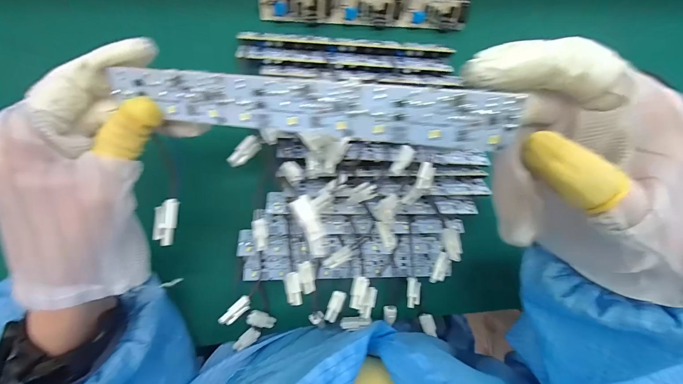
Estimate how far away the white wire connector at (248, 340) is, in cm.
28.3
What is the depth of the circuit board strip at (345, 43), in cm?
28.3
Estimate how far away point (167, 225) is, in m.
0.178
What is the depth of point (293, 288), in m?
0.246
